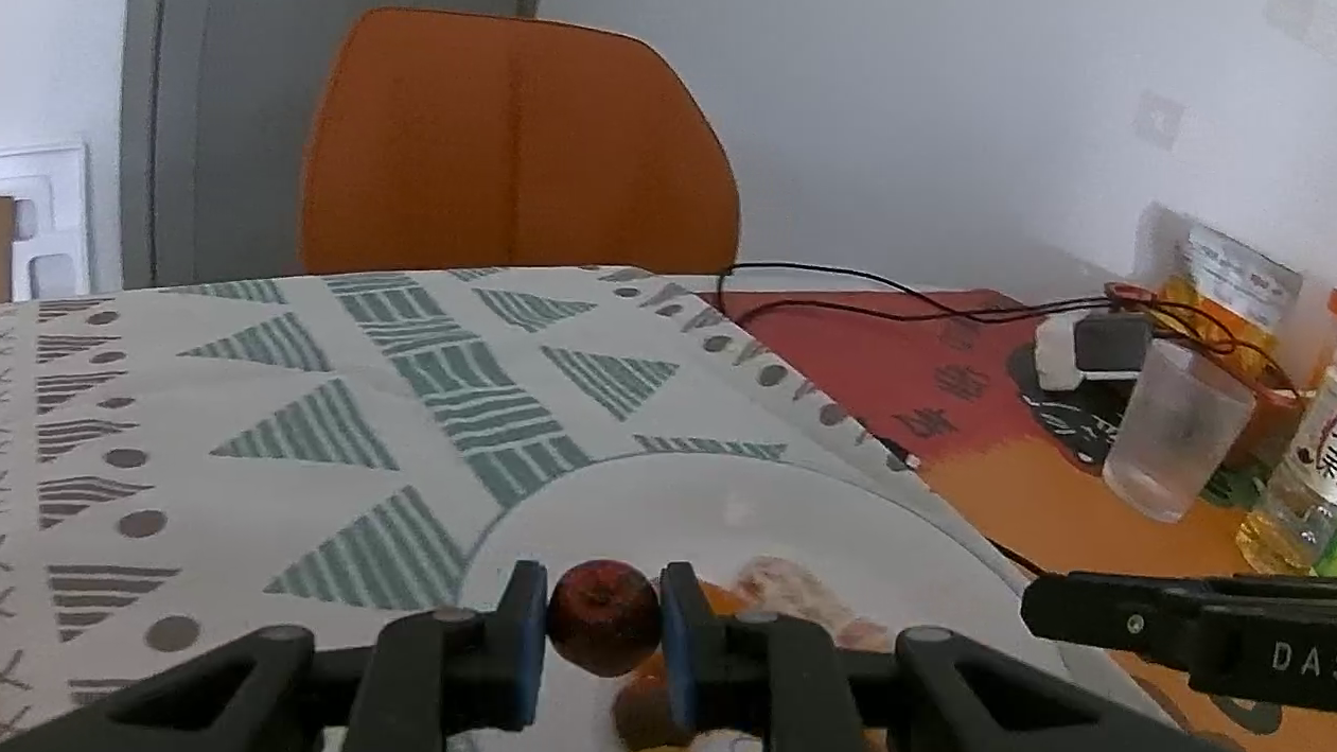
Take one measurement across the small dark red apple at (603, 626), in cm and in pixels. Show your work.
True span ≈ 2.1 cm
Endpoints: (603, 560), (603, 676)
Apparent span = 676 - 560 = 116 px
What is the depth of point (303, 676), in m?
0.09
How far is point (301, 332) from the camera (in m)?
0.40
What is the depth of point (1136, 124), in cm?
67.0
